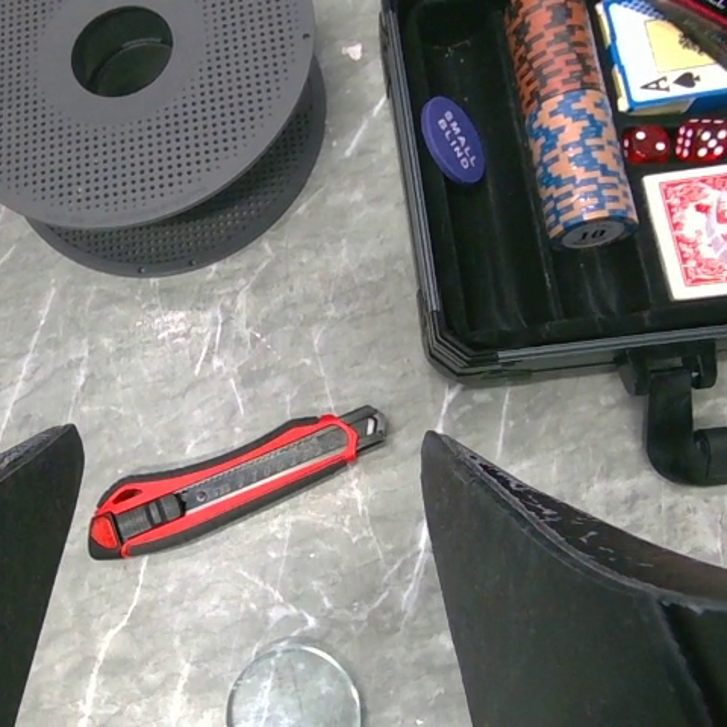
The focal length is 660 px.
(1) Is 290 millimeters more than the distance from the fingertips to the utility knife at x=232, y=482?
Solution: Yes.
